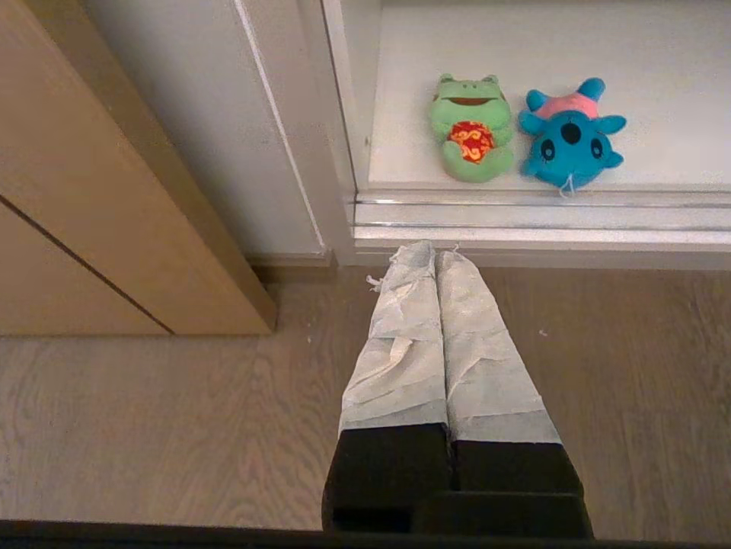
Prompt: Length of the straight line joining the wooden floor seen at (125, 427) and pixel (371, 197) (inches)?
Response: As the crow flies, the wooden floor seen at (125, 427) to pixel (371, 197) is 20.4 in.

Prompt: How far does the camera sit from pixel (371, 197) (inches)?
Response: From where the picture was taken, pixel (371, 197) is about 31.6 in away.

Prompt: Depth of the wooden floor seen at (125, 427) from the viewer (inches)?
Response: From the look of it, the wooden floor seen at (125, 427) is 29.5 in from the camera.

Prompt: Of pixel (615, 65) and pixel (588, 451), which has the smaller depth?
Response: For pixel (615, 65) versus pixel (588, 451), closer to the camera is pixel (588, 451).

Prompt: How far is pixel (615, 65) from pixel (588, 451) (inches)?
Response: The segment joining pixel (615, 65) and pixel (588, 451) has a length of 26.2 in.

Prompt: Straight-line distance, pixel (595, 195) to pixel (582, 122) (inches)?
Response: A straight line from pixel (595, 195) to pixel (582, 122) would be 4.9 in long.

